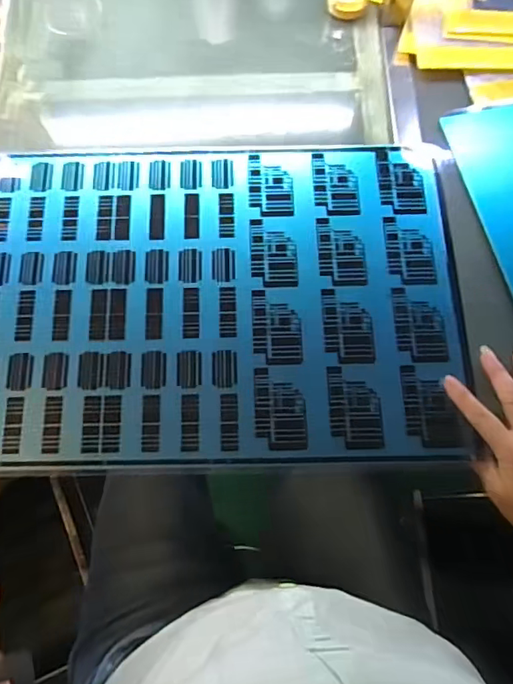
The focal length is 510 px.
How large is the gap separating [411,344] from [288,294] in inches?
5.24

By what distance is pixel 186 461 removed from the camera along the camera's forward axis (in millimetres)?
489

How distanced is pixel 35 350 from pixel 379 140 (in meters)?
0.442

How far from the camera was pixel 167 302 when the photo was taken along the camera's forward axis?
1.734 feet

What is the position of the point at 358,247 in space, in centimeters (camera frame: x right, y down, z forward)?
(10.8, -10.2, 55.4)

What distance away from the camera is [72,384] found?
0.501m

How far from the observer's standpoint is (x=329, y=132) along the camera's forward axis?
0.587 metres

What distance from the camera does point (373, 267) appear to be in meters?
0.548

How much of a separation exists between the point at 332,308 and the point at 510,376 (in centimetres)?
18.0

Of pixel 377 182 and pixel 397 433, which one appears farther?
pixel 377 182

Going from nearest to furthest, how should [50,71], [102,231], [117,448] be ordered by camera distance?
[117,448] < [102,231] < [50,71]

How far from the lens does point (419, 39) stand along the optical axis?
0.618m

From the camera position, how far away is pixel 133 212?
0.551 m

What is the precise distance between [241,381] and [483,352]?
9.55 inches

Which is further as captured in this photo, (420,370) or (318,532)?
(318,532)

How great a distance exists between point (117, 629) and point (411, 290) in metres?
0.458

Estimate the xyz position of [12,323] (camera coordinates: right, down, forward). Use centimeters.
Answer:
(-25.2, -1.9, 51.4)

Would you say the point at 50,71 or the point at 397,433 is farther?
the point at 50,71

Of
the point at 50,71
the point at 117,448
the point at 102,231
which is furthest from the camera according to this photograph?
the point at 50,71

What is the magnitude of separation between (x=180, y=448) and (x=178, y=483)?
0.155 meters

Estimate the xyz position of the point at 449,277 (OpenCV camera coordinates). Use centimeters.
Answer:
(20.1, -6.8, 54.6)

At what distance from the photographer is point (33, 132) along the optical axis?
578 millimetres

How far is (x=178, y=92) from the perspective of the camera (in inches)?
23.86
